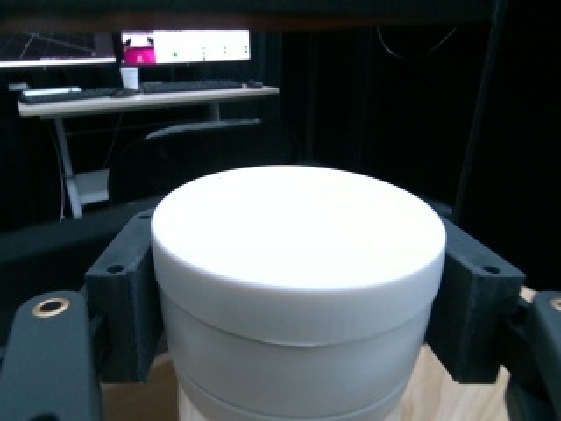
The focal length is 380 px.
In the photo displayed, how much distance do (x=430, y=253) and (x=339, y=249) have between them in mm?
16

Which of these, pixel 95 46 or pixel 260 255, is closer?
pixel 260 255

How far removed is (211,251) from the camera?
64 mm

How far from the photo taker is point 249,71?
1943 millimetres

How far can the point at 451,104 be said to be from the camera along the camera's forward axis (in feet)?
3.916

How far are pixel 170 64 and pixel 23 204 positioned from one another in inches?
38.75

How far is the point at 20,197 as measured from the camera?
5.640ft

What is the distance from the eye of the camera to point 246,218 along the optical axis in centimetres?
7.6

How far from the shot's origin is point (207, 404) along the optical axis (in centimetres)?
7.2

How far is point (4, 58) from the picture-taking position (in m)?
1.350

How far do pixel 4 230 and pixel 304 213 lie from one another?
2121 mm

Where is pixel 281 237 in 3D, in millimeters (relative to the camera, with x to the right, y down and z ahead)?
(0, 5, 70)

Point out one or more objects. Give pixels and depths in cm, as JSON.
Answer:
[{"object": "jar", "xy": [295, 281], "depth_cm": 5.8}]

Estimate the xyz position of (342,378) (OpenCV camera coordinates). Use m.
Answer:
(0.010, 0.028, 0.064)

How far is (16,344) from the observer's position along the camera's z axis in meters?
0.054

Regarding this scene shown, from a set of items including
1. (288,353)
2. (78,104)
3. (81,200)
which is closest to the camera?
(288,353)

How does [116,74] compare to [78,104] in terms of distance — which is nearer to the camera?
[78,104]
